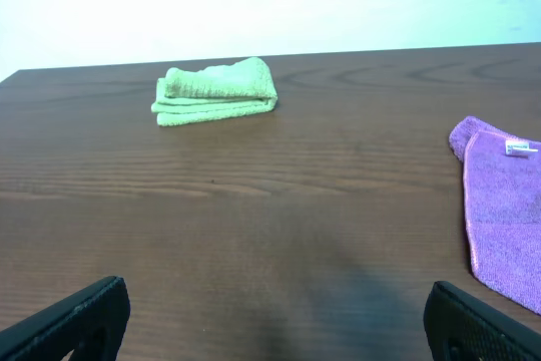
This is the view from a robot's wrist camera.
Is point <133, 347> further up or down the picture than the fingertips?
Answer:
Down
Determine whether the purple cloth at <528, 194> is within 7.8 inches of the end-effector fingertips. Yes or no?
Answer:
No
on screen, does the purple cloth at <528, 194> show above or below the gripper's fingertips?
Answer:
Above
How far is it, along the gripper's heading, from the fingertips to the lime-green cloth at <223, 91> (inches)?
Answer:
14.0 inches
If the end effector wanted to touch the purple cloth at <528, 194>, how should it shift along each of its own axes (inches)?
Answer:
9.3 inches to the right / 2.8 inches down / 7.6 inches forward
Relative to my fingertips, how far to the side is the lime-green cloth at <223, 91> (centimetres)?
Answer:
6.4 centimetres to the left
